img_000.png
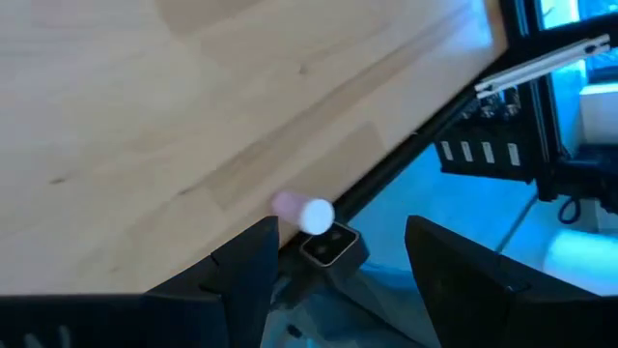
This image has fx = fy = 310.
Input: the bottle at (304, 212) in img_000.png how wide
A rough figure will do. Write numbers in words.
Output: One inch.
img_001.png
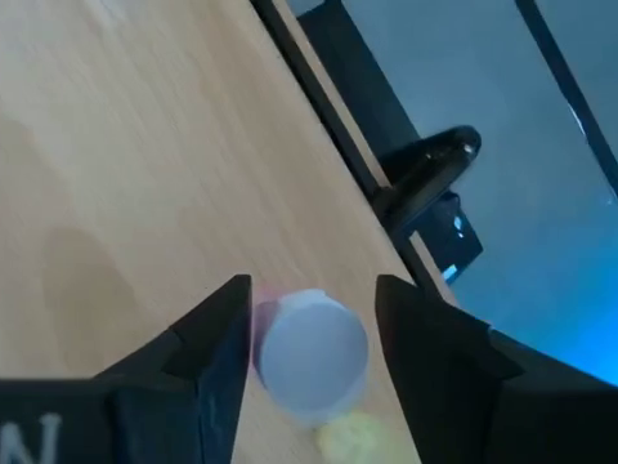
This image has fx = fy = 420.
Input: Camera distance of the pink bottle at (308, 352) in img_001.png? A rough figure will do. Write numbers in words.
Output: Four inches.
